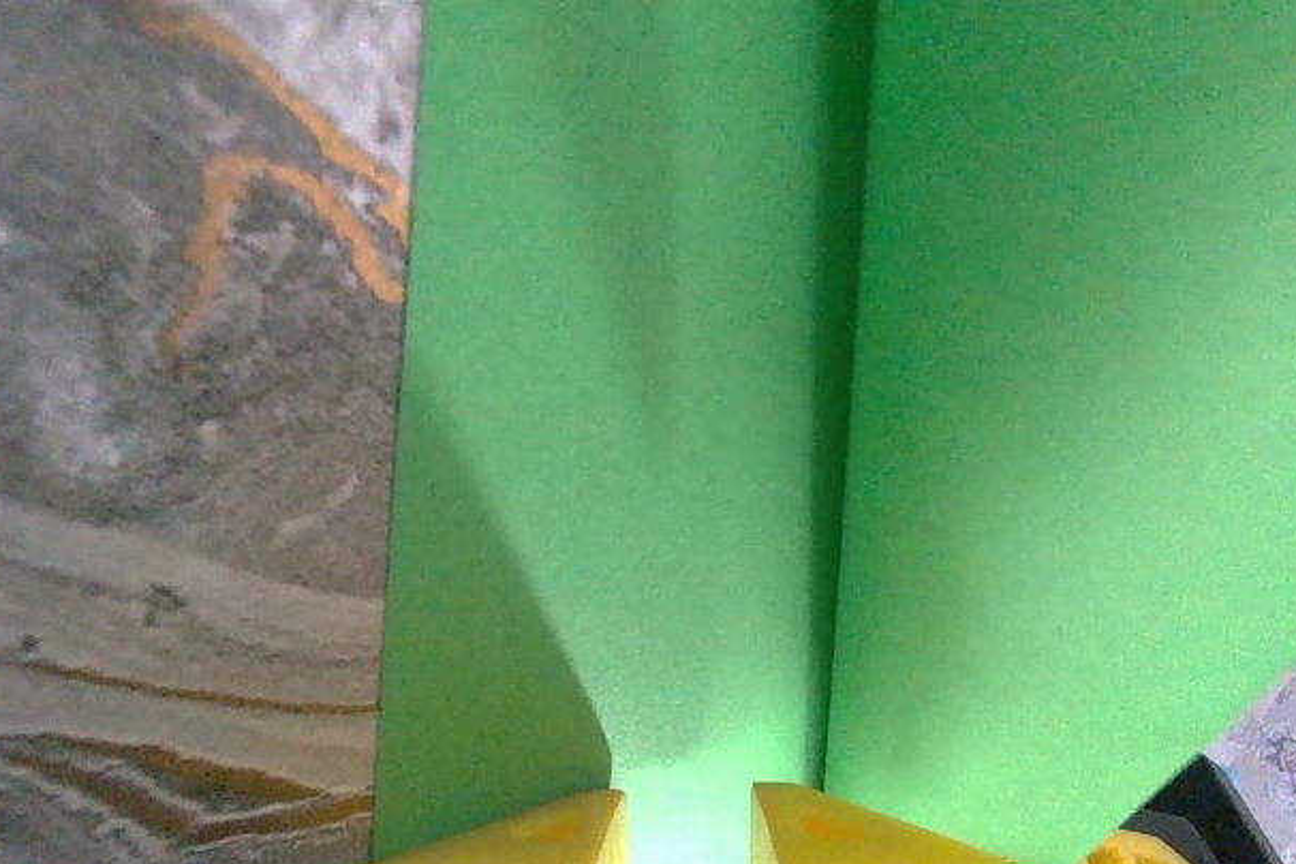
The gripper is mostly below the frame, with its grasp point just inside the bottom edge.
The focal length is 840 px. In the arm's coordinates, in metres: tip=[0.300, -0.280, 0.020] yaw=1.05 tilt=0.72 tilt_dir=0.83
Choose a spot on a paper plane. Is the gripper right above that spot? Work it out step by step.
Paper plane: at (681, 428)
Spot straight below the gripper: (672, 821)
Offset right in the image ≈ 0.004 m
Offset up in the image ≈ 0.048 m
Image right, in the arm's axes = (cos(yaw), sin(yaw)) = (cos(1.05), sin(1.05)) = (0.498, 0.867)
Image up, in the arm's axes = (-sin(yaw), cos(yaw)) = (-0.867, 0.498)
Move = offset right · image right + offset up · image up = 0.004 · (0.498, 0.867) + 0.048 · (-0.867, 0.498) = (-0.040, 0.027) m
New position = tip + move = (0.300, -0.280) + (-0.040, 0.027) = (0.260, -0.253) m
Distance to move = √((-0.040)² + 0.027²) = 0.048 m
Lined up (within 0.02 m)? 0.048 ≥ 0.02, so no
